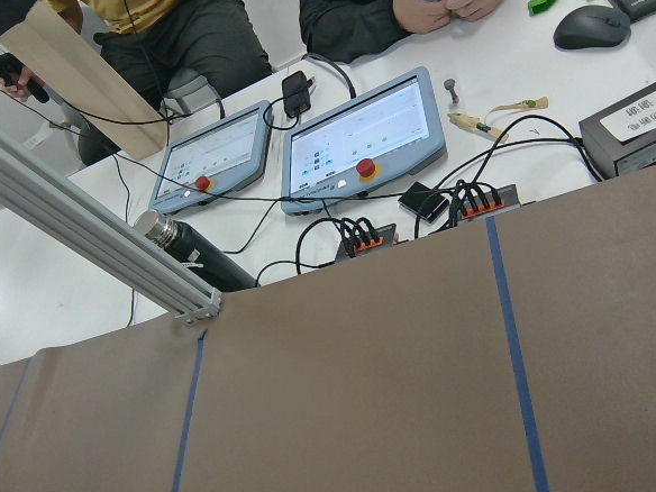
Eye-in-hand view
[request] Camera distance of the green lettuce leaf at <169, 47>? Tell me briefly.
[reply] This photo doesn't show any green lettuce leaf.
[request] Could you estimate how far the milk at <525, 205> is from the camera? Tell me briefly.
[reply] I can't find the milk in this picture.
